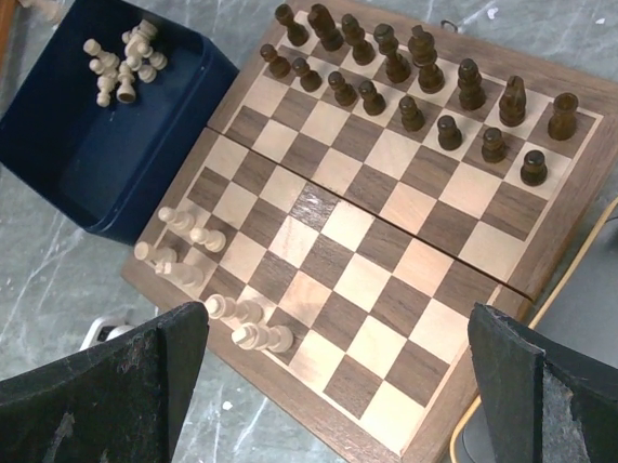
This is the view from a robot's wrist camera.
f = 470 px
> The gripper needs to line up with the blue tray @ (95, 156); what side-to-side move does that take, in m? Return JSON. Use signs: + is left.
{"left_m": 0.252}
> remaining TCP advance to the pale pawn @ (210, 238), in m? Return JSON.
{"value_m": 0.151}
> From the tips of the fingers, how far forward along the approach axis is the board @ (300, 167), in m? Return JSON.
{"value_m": 0.195}
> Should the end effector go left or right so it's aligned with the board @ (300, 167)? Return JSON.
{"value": "left"}
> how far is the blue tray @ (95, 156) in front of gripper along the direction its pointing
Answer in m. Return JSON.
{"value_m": 0.291}
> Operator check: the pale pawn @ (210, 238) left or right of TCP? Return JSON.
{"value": "left"}
